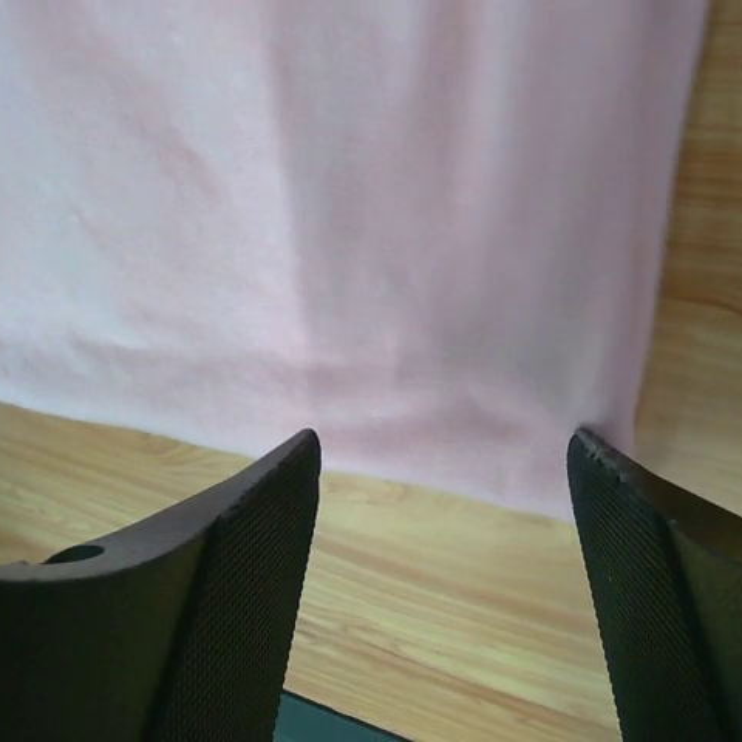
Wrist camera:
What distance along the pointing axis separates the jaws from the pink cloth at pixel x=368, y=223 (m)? approximately 0.048 meters
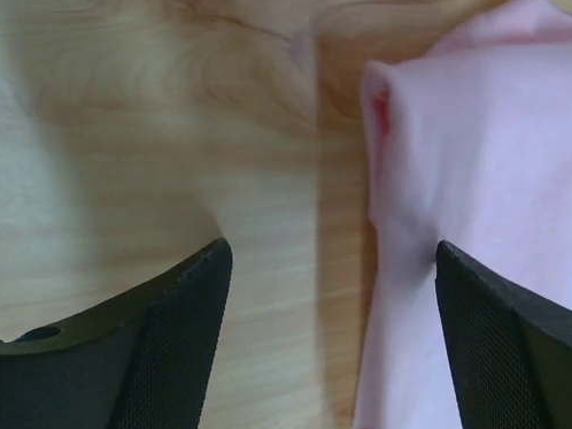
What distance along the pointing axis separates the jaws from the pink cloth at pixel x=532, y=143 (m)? approximately 0.034 meters
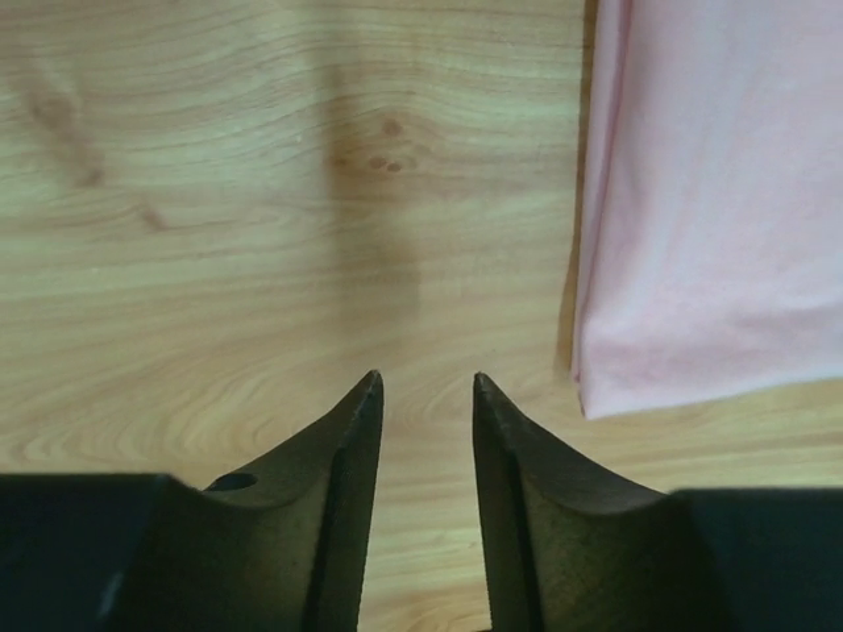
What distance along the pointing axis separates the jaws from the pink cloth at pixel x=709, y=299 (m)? approximately 0.043 meters
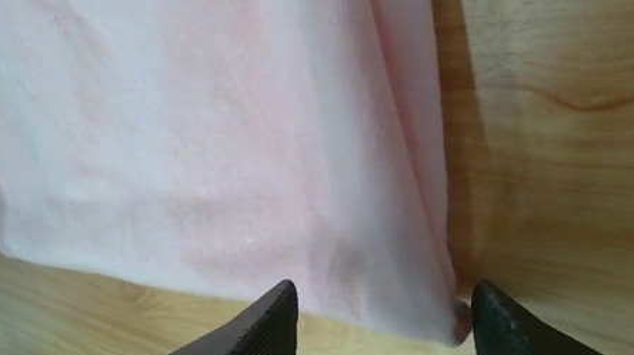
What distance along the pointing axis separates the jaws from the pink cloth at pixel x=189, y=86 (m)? approximately 0.052 meters
